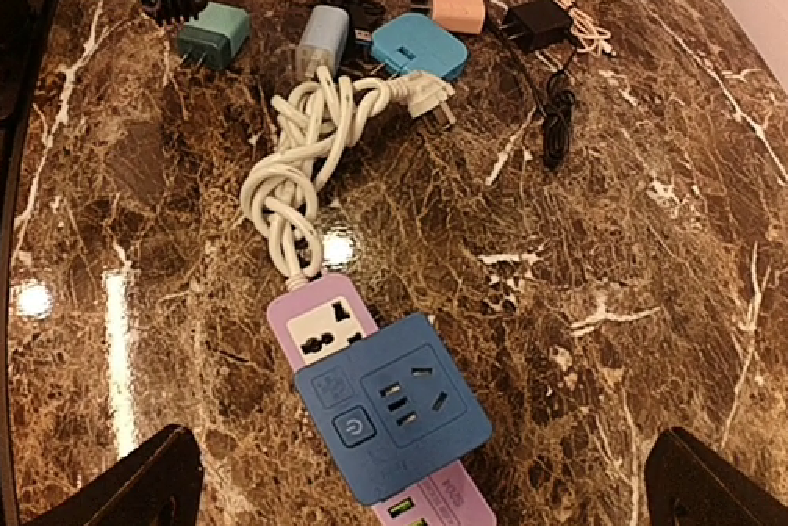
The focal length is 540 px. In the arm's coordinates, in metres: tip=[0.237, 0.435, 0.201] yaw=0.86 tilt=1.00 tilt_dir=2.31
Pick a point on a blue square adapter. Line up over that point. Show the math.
Blue square adapter: pixel (396, 412)
Going straight down, the gripper lands at: (376, 475)
Error right in the picture ~ 0.007 m
Error up in the picture ~ 0.024 m
Picture right, in the arm's axes = (cos(yaw), sin(yaw)) = (cos(0.86), sin(0.86)) = (0.652, 0.758)
Picture up, in the arm's axes = (-sin(yaw), cos(yaw)) = (-0.758, 0.652)
Move = error right * picture right + error up * picture up = 0.007 * (0.652, 0.758) + 0.024 * (-0.758, 0.652) = (-0.014, 0.021) m
Target = tip + move = (0.237, 0.435) + (-0.014, 0.021) = (0.223, 0.456) m
Distance to move = sqrt((-0.014)**2 + 0.021**2) = 0.025 m
Lined up to begin with (within 0.02 m)? 0.025 >= 0.02, so no
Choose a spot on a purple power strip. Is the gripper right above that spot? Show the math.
Purple power strip: pixel (447, 498)
Going straight down, the gripper lands at: (376, 475)
Error right in the picture ~ 0.040 m
Error up in the picture ~ -0.009 m
Picture right, in the arm's axes = (cos(yaw), sin(yaw)) = (cos(0.86), sin(0.86)) = (0.652, 0.758)
Picture up, in the arm's axes = (-sin(yaw), cos(yaw)) = (-0.758, 0.652)
Move = error right * picture right + error up * picture up = 0.040 * (0.652, 0.758) + (-0.009) * (-0.758, 0.652) = (0.033, 0.024) m
Target = tip + move = (0.237, 0.435) + (0.033, 0.024) = (0.270, 0.459) m
Distance to move = sqrt(0.033**2 + 0.024**2) = 0.041 m
Lined up (within 0.02 m)? 0.041 >= 0.02, so no
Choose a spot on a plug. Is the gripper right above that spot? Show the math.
Plug: pixel (211, 39)
Going straight down, the gripper lands at: (376, 475)
Error right in the picture ~ -0.123 m
Error up in the picture ~ 0.270 m
Picture right, in the arm's axes = (cos(yaw), sin(yaw)) = (cos(0.86), sin(0.86)) = (0.652, 0.758)
Picture up, in the arm's axes = (-sin(yaw), cos(yaw)) = (-0.758, 0.652)
Move = error right * picture right + error up * picture up = -0.123 * (0.652, 0.758) + 0.270 * (-0.758, 0.652) = (-0.285, 0.083) m
Target = tip + move = (0.237, 0.435) + (-0.285, 0.083) = (-0.048, 0.518) m
Distance to move = sqrt((-0.285)**2 + 0.083**2) = 0.297 m
Lined up (within 0.02 m)? 0.297 >= 0.02, so no
